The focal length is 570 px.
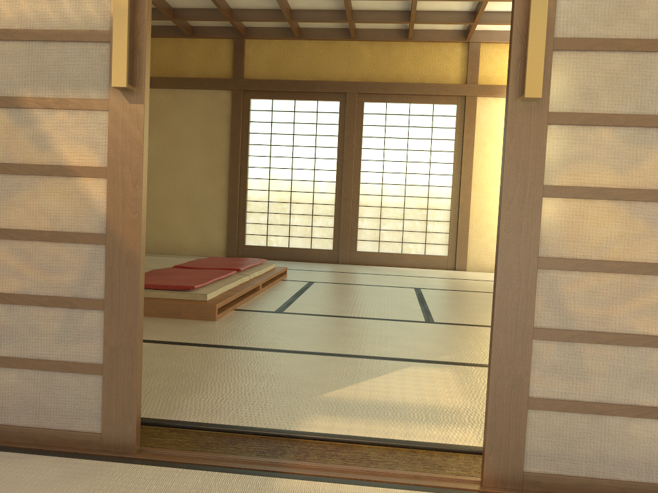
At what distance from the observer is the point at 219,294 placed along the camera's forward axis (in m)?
3.78

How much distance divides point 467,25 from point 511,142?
6192 millimetres

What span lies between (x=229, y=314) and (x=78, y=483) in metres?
2.24

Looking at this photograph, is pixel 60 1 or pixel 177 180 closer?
pixel 60 1

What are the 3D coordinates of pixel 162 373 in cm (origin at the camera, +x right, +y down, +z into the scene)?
(-67, 52, 231)

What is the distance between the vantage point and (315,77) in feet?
24.4

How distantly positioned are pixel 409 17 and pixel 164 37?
3288 millimetres

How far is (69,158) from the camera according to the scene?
1549 mm

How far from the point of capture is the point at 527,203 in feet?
4.66

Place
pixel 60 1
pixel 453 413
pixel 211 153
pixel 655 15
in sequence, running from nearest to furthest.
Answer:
pixel 655 15 → pixel 60 1 → pixel 453 413 → pixel 211 153

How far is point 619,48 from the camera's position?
4.53 ft

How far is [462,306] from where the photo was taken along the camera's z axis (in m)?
4.40

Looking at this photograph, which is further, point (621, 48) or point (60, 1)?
point (60, 1)

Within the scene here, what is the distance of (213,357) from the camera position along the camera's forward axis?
260cm

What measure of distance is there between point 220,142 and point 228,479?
659cm

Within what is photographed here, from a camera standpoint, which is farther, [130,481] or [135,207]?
[135,207]

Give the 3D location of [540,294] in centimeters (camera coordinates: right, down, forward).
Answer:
(53, 12, 144)

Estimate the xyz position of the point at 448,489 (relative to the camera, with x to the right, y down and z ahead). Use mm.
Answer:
(303, 618, 1448)

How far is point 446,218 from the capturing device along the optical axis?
291 inches

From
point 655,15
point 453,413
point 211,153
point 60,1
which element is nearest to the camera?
point 655,15

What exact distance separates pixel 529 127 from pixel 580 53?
0.22m

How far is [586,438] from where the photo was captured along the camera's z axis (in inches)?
57.0

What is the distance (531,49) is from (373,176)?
20.0 ft
